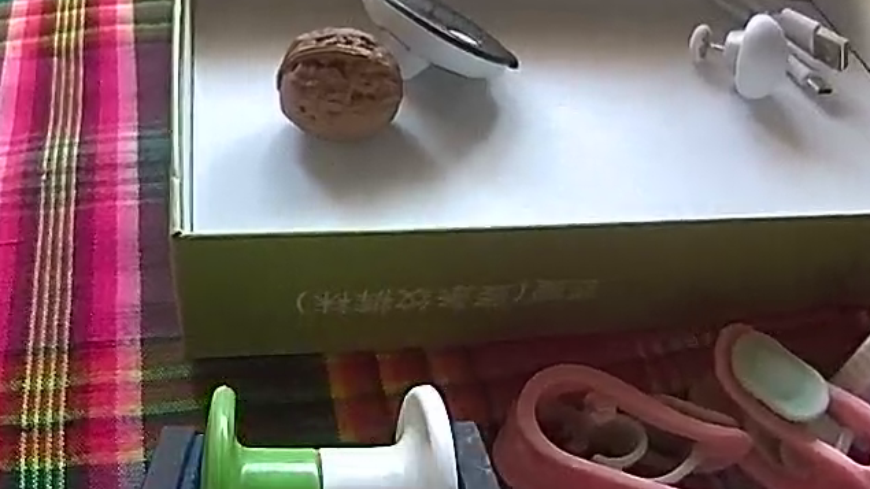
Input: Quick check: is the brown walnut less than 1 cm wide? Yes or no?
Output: No
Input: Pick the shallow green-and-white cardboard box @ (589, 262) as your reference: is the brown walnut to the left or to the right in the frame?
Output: Left
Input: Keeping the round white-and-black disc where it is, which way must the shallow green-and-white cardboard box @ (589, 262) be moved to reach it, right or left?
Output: Left
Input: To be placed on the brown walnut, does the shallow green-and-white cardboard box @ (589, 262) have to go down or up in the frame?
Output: Up
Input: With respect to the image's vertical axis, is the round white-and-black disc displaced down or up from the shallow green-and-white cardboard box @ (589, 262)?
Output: Up
